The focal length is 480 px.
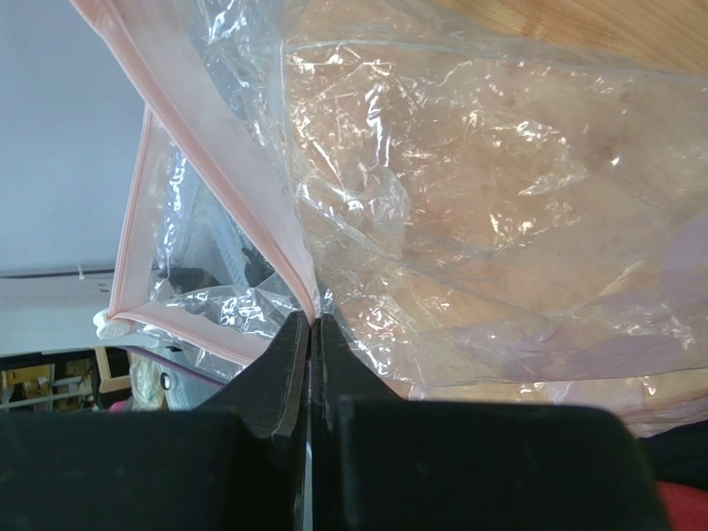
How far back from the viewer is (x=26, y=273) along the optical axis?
0.72 meters

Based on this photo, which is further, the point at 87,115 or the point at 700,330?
the point at 87,115

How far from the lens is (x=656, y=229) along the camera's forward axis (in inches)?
10.42

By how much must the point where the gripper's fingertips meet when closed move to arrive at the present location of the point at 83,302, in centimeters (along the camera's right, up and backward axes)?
(-22.6, -1.7, -25.3)

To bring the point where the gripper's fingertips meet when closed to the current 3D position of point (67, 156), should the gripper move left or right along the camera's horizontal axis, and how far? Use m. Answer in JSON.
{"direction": "left", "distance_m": 0.378}

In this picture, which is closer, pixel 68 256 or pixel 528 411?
pixel 528 411

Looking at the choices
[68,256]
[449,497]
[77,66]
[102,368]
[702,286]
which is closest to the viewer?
[449,497]

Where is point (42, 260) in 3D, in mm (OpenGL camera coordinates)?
(-499, 8, -714)

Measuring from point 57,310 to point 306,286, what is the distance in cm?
34.8

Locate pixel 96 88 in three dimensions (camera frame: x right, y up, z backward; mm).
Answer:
(-323, 224, -566)

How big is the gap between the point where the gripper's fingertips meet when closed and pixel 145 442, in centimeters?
11.8

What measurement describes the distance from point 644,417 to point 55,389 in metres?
5.11

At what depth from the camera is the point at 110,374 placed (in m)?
3.55

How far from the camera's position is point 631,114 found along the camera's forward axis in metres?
0.27

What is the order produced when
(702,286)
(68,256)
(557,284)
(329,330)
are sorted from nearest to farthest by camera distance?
(329,330) < (702,286) < (557,284) < (68,256)

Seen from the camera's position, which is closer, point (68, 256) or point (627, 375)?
point (627, 375)

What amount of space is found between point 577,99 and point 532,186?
0.05 meters

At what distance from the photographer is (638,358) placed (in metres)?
0.27

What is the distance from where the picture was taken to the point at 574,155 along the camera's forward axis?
0.28m

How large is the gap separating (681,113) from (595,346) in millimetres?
127

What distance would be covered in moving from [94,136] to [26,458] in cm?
69.3

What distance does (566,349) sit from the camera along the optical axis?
27.9 cm

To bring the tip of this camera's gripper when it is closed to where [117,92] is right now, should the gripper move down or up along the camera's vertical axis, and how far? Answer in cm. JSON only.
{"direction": "up", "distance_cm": 23.9}

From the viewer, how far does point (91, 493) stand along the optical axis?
0.095 ft

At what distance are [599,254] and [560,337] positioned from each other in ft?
0.17

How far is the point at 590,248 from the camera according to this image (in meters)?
0.28

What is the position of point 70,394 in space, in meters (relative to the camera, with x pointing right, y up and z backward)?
(-2.728, -1.241, -4.319)
